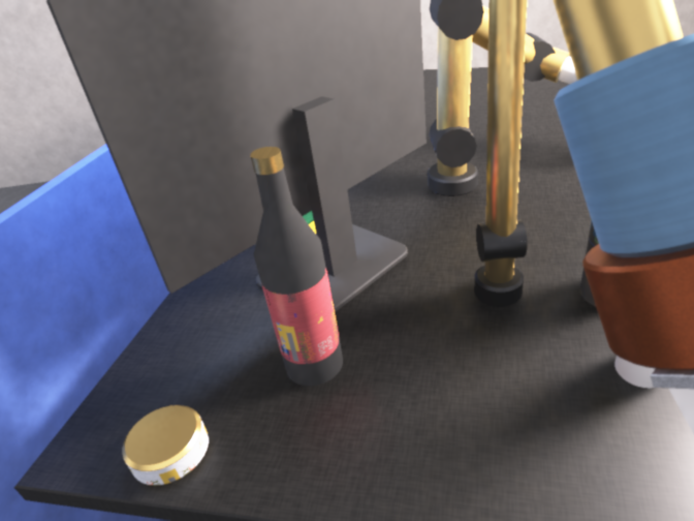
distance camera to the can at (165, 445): 22.6in
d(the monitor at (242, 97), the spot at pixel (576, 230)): 23.3in
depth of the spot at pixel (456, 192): 39.6in
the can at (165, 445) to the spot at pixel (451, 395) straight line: 12.9in
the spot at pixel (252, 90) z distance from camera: 25.2in
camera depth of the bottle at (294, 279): 22.2in
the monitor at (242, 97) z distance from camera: 24.9in
